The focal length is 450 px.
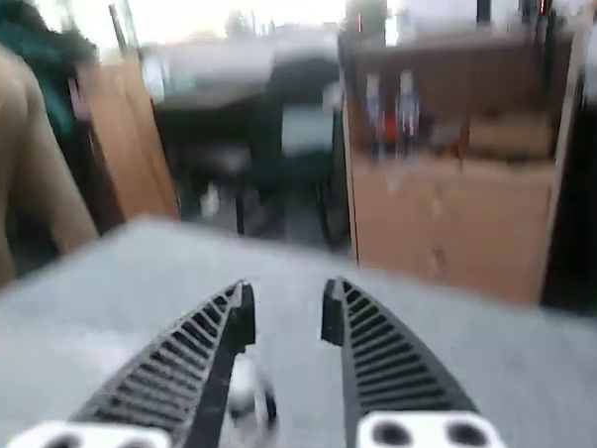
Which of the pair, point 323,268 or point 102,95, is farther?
point 102,95

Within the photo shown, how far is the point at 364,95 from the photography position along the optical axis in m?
1.34

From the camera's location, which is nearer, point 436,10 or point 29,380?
point 29,380

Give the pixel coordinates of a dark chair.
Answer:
[292, 153]

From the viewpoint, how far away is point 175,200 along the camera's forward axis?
1.99 m

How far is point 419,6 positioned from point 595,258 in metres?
1.09

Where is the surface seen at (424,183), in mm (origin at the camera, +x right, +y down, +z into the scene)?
(350, -112, 1262)

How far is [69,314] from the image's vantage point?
0.57 meters

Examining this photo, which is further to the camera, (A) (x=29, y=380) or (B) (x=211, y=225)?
(B) (x=211, y=225)

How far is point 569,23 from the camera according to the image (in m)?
1.09

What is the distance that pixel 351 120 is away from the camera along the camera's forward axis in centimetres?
135.8

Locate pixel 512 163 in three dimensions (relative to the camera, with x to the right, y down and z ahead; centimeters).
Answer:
(58.1, -16.6, 124.3)

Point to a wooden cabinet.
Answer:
(442, 222)

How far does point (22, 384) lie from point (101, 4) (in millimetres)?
2213

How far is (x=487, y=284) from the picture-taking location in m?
1.33

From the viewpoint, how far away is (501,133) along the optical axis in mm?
1238

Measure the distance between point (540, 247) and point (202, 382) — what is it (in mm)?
1307

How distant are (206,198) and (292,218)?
18.84 inches

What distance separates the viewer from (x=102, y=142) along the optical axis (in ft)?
5.29
